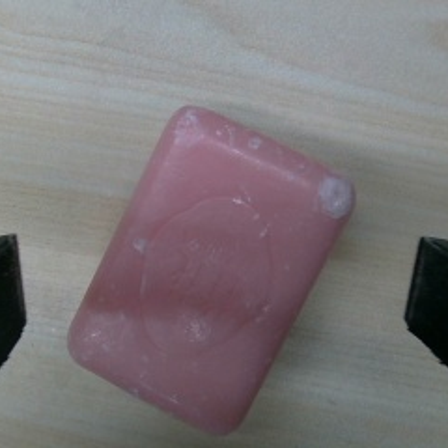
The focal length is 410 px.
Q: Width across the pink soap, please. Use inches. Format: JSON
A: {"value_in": 2.0}
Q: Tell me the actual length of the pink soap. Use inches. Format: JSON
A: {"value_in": 2.9}
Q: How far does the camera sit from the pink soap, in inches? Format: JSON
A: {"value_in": 4.0}
